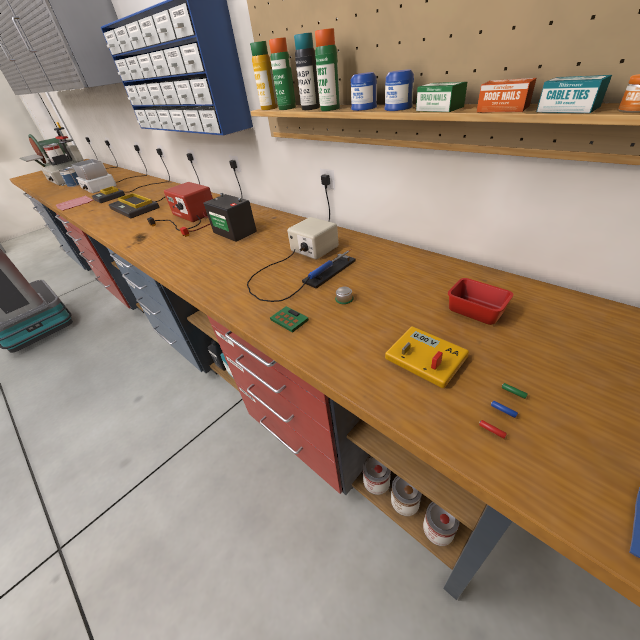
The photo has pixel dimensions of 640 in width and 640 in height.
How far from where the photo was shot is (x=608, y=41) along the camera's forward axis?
66.6 cm

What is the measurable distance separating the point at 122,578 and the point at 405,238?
1752 mm

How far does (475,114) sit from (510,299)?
18.37 inches

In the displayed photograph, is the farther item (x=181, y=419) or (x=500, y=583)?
(x=181, y=419)

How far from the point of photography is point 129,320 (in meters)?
2.67

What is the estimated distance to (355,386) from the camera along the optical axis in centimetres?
78.1

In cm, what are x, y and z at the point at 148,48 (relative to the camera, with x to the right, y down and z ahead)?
(-77.6, -122.9, 148.0)

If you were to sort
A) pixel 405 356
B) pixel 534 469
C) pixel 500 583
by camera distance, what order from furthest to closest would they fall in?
pixel 500 583 > pixel 405 356 > pixel 534 469

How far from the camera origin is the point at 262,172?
5.425 ft

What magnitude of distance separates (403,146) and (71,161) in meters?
3.12

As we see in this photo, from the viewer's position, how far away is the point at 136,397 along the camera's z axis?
6.632 ft

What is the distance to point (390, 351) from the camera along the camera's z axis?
32.37 inches

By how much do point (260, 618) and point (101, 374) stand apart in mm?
1786

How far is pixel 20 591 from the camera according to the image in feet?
4.28

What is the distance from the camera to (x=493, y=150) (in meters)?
0.90

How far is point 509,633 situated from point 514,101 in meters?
1.56

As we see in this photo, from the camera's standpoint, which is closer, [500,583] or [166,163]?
[500,583]

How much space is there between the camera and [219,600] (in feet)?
3.98

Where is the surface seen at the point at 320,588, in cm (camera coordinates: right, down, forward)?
(0.2, 99.2, 120.9)

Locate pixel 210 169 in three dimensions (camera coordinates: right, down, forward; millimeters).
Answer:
(-659, -905, 1967)

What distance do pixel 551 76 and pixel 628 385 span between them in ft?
2.34

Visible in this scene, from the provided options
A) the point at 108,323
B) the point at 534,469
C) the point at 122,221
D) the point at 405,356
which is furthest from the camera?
the point at 108,323

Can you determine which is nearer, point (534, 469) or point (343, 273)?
point (534, 469)
